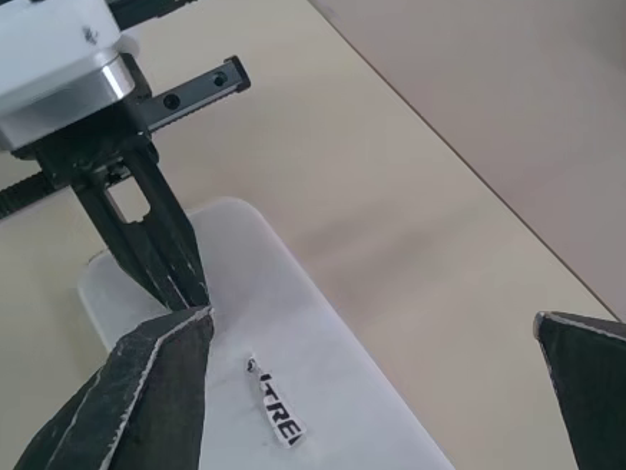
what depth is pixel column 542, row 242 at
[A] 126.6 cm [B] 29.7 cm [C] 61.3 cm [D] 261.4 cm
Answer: B
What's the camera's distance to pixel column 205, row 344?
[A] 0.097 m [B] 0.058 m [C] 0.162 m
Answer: A
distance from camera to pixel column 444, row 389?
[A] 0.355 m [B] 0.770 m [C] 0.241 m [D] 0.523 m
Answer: C
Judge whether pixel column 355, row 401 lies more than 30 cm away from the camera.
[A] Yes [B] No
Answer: B
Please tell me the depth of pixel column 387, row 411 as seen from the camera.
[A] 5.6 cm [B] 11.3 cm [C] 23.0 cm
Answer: C
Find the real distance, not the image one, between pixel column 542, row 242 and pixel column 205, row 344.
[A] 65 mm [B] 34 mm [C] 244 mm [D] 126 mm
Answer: C
